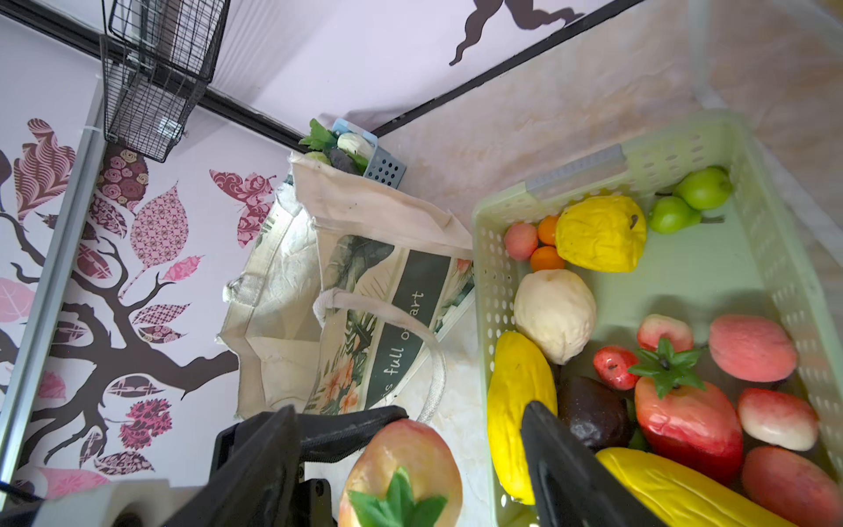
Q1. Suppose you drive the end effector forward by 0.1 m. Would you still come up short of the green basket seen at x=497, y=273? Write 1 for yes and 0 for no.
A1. 1

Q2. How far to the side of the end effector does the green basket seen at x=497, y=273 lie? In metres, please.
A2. It comes to 0.103 m right.

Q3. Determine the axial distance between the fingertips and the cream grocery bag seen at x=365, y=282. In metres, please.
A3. The cream grocery bag seen at x=365, y=282: 0.195 m.

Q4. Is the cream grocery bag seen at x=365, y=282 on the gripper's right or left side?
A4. For the cream grocery bag seen at x=365, y=282, it's left.

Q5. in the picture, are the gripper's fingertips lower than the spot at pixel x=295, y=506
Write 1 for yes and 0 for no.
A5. 0.

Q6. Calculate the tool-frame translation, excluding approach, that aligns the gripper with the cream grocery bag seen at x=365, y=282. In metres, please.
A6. The sideways and vertical offset from the gripper's axis to the cream grocery bag seen at x=365, y=282 is 0.042 m left and 0.076 m down.

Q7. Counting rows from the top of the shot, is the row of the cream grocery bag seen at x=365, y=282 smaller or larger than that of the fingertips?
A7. The row number is smaller for the cream grocery bag seen at x=365, y=282.

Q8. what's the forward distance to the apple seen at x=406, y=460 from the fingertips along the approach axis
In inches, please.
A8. 0.5 in along the approach axis.

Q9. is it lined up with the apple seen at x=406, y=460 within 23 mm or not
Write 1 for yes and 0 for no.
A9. 0

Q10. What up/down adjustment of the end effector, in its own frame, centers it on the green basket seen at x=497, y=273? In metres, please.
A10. The up/down move of the end effector in its own frame that lines it up with the green basket seen at x=497, y=273 is 0.084 m down.

